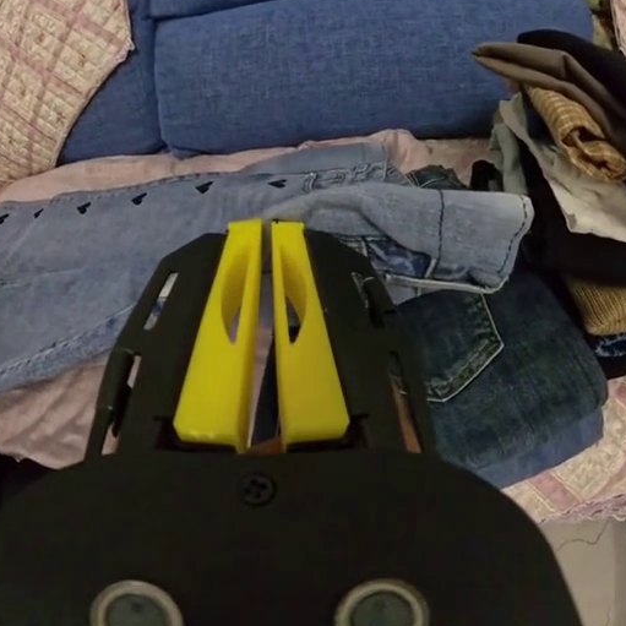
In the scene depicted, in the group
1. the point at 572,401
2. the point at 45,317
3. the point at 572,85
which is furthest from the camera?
the point at 45,317

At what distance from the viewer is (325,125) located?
0.833 m

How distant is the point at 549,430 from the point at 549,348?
110 mm

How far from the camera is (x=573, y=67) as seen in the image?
276 mm

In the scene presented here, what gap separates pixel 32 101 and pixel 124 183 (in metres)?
0.510

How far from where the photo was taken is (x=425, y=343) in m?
0.508

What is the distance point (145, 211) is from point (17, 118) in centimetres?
75.2

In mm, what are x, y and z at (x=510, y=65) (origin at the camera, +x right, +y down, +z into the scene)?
(294, -328, 356)

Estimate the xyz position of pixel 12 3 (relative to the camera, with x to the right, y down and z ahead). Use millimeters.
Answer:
(-1086, -1029, 564)

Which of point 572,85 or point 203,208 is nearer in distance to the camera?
point 572,85

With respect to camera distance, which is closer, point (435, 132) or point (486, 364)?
point (486, 364)

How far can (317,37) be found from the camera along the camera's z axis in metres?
0.687

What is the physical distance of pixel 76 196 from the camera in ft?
3.048

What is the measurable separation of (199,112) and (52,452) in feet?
2.993

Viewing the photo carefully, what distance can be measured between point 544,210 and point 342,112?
635 millimetres

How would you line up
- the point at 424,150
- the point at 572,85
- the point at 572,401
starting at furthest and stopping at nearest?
1. the point at 424,150
2. the point at 572,401
3. the point at 572,85

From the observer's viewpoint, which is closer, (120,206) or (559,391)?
(559,391)

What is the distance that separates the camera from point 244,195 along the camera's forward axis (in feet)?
2.495

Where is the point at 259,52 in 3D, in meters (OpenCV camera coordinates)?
(-0.136, -0.676, 0.715)

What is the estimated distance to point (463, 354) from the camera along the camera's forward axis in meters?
0.475

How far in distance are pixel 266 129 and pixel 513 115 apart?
2.150ft

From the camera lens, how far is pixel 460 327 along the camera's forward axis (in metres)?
0.495

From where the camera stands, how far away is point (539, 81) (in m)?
0.320
